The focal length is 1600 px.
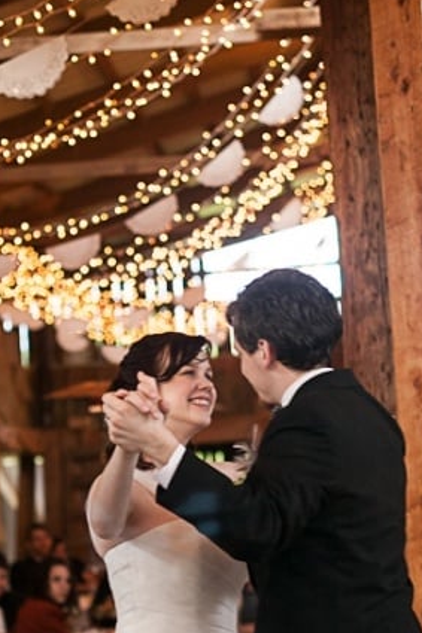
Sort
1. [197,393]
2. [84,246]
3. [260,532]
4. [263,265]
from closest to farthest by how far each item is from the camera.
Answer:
[260,532]
[197,393]
[84,246]
[263,265]

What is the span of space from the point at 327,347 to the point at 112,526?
2.28 ft

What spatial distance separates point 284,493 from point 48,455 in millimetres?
15676

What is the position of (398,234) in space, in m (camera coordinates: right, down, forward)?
(0.53, -0.23, 4.56)

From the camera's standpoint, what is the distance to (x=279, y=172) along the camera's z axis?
9.75 m

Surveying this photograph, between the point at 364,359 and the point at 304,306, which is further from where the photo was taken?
the point at 364,359

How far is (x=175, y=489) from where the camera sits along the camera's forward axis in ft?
8.36

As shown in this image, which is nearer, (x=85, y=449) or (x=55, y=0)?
(x=55, y=0)

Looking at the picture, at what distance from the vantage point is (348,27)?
4.73 meters

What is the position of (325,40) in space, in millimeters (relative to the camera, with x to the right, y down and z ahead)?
(339, -813, 4765)

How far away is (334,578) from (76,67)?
9.48 m

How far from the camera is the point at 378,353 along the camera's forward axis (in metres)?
4.55

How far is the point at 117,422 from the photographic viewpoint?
266cm

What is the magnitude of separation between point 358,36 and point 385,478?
2.32 m

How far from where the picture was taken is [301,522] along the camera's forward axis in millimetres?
2517

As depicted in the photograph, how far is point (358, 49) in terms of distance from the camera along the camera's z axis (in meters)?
4.69

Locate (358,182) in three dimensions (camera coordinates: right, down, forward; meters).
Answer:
(0.42, -0.38, 4.62)

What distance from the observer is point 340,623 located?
258cm

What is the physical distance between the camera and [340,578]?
2592 millimetres

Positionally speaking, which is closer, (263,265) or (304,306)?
(304,306)

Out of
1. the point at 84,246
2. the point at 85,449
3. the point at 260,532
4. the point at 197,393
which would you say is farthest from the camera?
the point at 85,449

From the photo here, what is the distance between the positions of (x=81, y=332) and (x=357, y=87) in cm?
717

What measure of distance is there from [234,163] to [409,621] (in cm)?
620
